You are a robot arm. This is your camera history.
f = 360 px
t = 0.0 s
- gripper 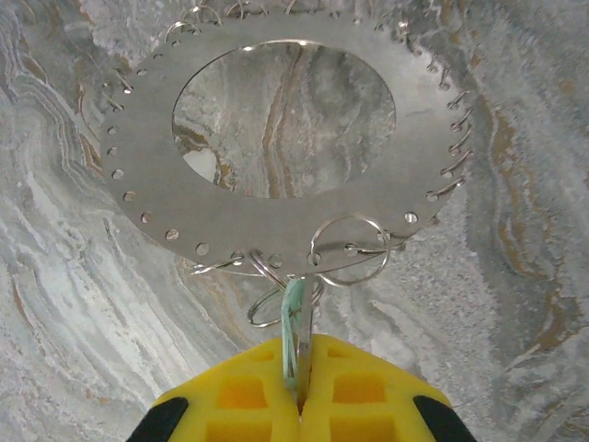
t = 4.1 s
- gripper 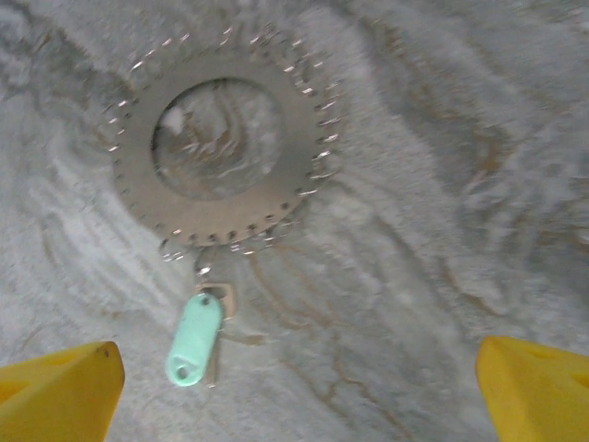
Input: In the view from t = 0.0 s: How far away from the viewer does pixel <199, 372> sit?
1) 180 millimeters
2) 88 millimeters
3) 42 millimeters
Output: 1
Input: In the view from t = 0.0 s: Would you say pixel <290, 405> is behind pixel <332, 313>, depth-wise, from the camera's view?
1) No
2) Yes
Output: 1
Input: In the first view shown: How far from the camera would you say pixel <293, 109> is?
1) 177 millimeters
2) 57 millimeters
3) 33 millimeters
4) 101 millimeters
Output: 1
